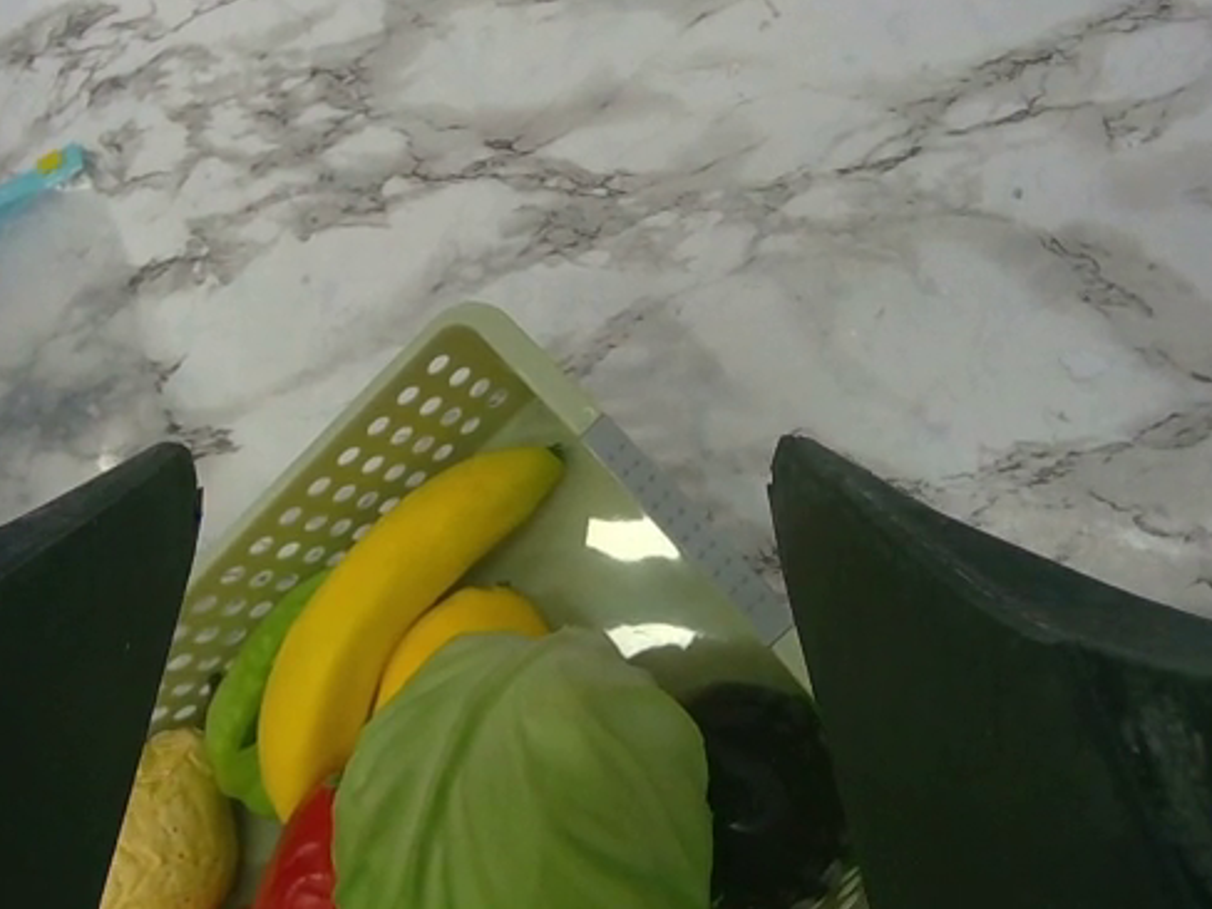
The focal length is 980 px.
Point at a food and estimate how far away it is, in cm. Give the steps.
Location: (423, 545)
Edges: (261, 768), (503, 450)
Size in the image = √((503 − 261)² + (768 − 450)²) = 400 px
Physical size ≈ 13.3 cm
Depth = focal length × physical size ÷ size in the image = 980 × 13.3 ÷ 400 = 32.6 cm
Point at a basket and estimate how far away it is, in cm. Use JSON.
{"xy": [604, 552], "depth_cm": 35.9}
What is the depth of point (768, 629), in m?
0.257
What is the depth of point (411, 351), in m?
0.320
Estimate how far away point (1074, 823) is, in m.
0.067
